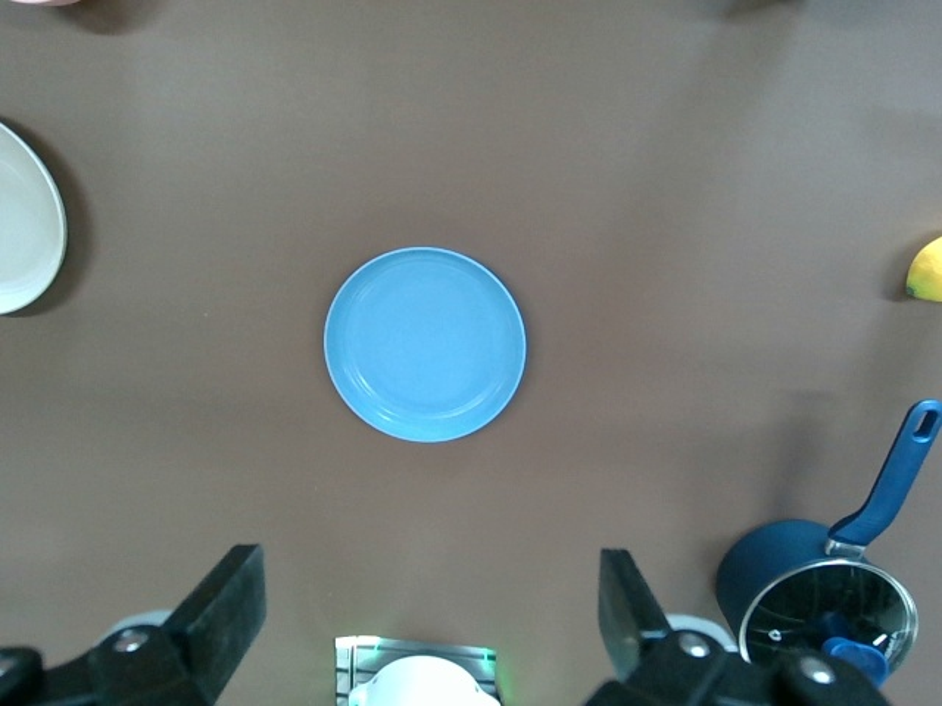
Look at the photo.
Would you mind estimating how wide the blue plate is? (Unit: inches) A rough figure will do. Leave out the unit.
8
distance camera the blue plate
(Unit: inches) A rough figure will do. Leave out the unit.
23
